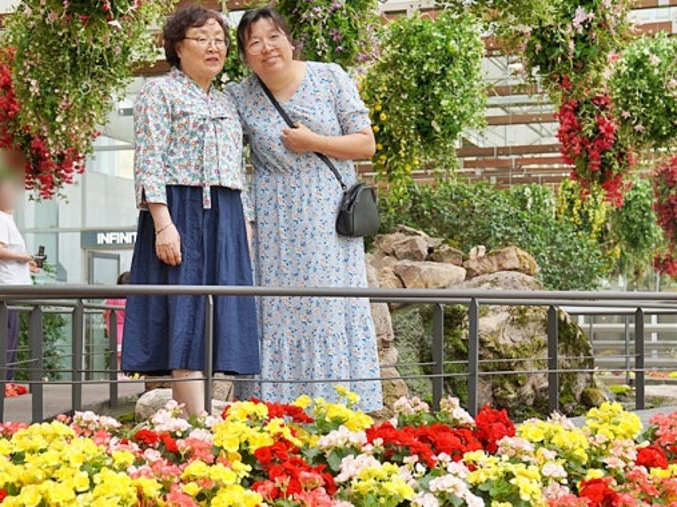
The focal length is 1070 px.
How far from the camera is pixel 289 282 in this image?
11.8 ft

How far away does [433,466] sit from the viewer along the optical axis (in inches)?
115

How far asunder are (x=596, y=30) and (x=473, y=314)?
2594 millimetres

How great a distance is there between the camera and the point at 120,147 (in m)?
16.2

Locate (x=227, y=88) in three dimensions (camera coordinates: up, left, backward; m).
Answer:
(0.58, 0.39, -3.75)

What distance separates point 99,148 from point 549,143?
7678mm

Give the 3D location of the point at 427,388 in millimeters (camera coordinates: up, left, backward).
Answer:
(-763, -502, -6057)

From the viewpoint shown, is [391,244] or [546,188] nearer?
[391,244]

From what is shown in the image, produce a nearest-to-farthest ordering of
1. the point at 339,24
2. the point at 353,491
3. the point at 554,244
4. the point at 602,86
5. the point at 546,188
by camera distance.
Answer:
1. the point at 353,491
2. the point at 339,24
3. the point at 602,86
4. the point at 554,244
5. the point at 546,188

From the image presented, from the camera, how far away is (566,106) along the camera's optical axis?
7084 millimetres

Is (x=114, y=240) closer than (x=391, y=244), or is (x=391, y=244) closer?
(x=391, y=244)

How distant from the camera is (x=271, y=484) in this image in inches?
102

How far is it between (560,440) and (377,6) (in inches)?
99.0

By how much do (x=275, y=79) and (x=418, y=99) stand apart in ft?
8.78

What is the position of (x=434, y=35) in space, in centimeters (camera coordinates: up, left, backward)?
(123, -54, -612)

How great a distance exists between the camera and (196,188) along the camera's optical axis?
341cm

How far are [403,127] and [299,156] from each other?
2757 millimetres

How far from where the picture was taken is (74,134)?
5041 mm

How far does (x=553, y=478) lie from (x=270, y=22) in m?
1.71

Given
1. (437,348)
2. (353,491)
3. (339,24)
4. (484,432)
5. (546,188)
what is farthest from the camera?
(546,188)

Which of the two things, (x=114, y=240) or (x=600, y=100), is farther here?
(x=114, y=240)

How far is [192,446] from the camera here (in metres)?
2.80

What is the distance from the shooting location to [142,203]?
335 cm
